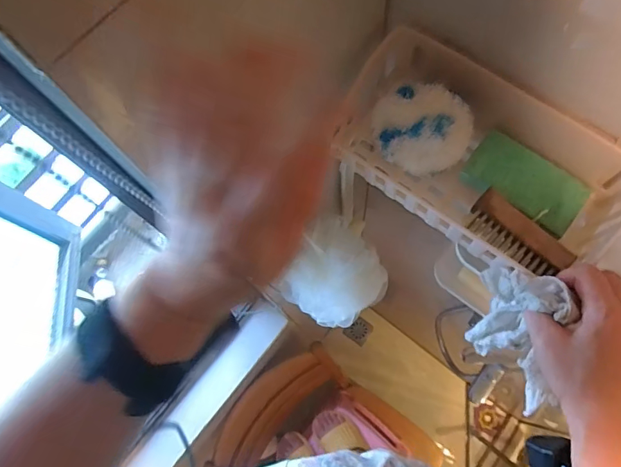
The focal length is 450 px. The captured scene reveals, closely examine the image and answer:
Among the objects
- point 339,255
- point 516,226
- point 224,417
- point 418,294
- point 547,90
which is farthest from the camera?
point 418,294

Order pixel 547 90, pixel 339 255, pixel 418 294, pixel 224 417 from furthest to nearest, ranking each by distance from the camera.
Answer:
pixel 418 294 → pixel 224 417 → pixel 547 90 → pixel 339 255

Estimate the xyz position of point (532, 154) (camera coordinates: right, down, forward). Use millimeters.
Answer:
(212, -75, 417)

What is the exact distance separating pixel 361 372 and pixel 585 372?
5.166ft

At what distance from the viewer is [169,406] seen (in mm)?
961

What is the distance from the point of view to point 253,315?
1040 mm

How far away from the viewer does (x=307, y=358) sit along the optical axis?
113.0 cm

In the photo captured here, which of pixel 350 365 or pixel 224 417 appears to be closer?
pixel 224 417

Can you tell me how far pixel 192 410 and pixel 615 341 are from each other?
86.9 centimetres

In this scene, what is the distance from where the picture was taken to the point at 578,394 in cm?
30.5

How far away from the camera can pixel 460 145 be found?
403 mm

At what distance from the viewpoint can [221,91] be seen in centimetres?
31.4

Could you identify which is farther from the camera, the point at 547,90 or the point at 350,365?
the point at 350,365

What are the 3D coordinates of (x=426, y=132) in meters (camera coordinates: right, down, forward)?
(0.103, -0.089, 0.391)

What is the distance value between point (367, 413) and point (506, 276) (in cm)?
106.5

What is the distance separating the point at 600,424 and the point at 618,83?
1.757ft

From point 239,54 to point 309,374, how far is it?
998 millimetres

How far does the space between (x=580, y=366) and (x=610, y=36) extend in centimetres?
53.5

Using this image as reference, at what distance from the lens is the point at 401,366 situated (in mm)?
1784

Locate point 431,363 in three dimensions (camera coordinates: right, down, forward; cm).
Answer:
(48.1, 51.6, 177.2)

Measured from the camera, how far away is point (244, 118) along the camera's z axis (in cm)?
33.3

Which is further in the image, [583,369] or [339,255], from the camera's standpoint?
[339,255]

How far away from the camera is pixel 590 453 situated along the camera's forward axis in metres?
0.30
